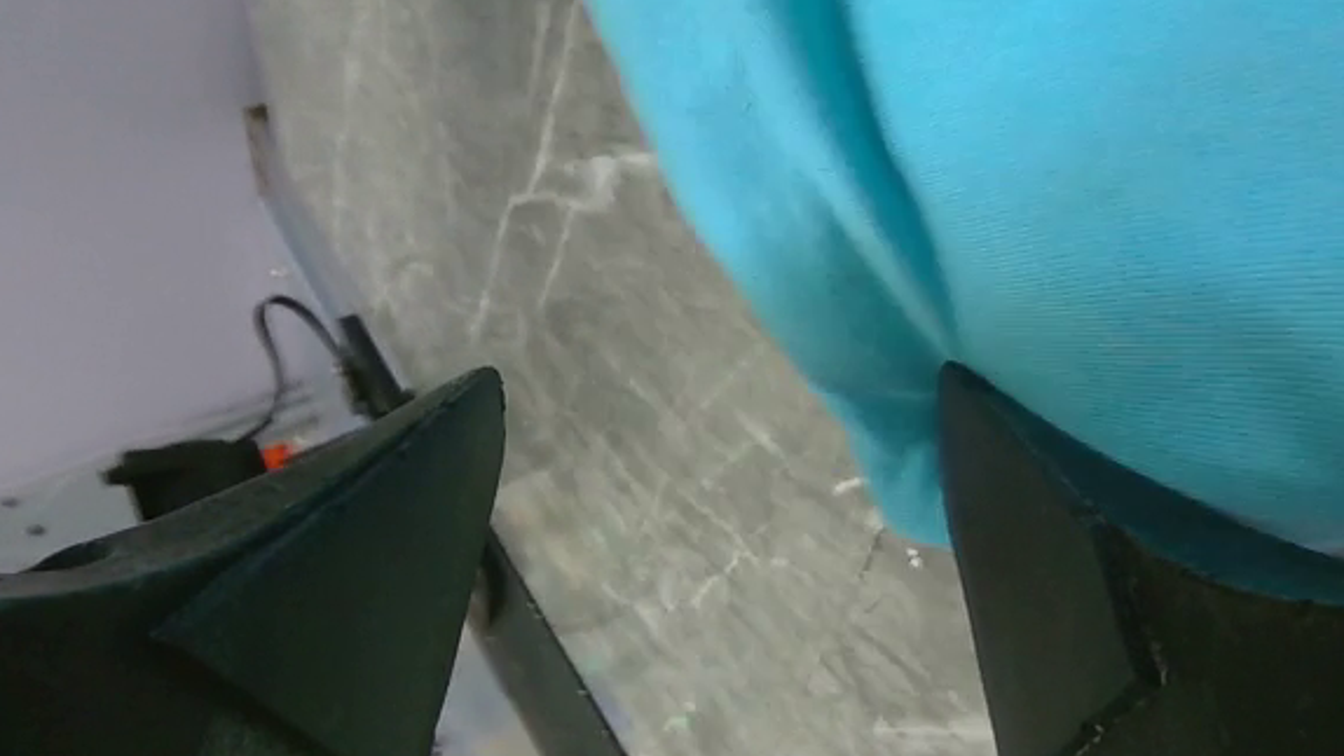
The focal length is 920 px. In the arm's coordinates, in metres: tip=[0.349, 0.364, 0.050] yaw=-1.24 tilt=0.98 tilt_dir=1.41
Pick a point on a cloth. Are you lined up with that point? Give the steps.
Cloth: at (1047, 45)
Spot straight below the gripper: (825, 346)
Error right in the image ≈ 0.034 m
Error up in the image ≈ 0.058 m
Image right, in the arm's axes = (cos(yaw), sin(yaw)) = (cos(-1.24), sin(-1.24)) = (0.325, -0.946)
Image up, in the arm's axes = (-sin(yaw), cos(yaw)) = (0.946, 0.325)
Move = error right × image right + error up × image up = 0.034 × (0.325, -0.946) + 0.058 × (0.946, 0.325) = (0.066, -0.013) m
Goal = tip + move = (0.349, 0.364) + (0.066, -0.013) = (0.415, 0.351) m
Length of the move = √(0.066² + (-0.013)²) = 0.067 m
Lined up (within 0.02 m)? 0.067 ≥ 0.02, so no
